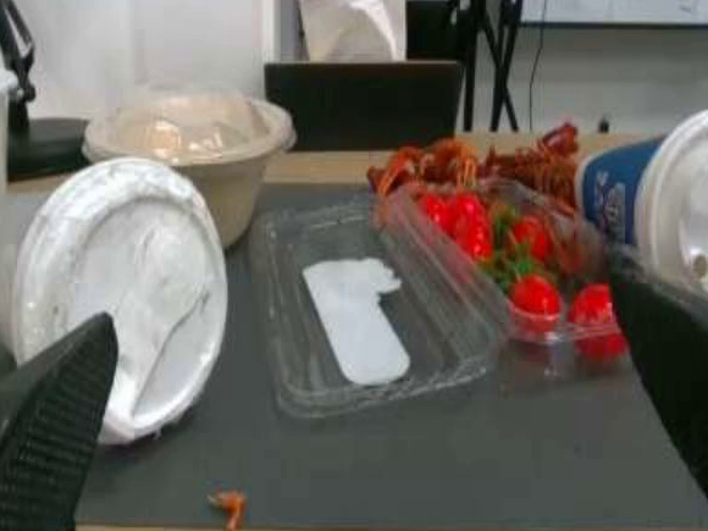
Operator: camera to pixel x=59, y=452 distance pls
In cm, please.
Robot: Approx. 9cm.
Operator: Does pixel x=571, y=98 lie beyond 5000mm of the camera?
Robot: Nope.
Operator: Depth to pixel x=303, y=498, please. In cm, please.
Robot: Approx. 21cm.
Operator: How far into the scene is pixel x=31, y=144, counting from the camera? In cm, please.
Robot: Approx. 59cm.
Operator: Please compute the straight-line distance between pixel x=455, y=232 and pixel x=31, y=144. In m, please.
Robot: Approx. 0.45m.
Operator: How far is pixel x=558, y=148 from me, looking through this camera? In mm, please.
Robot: Approx. 655mm.
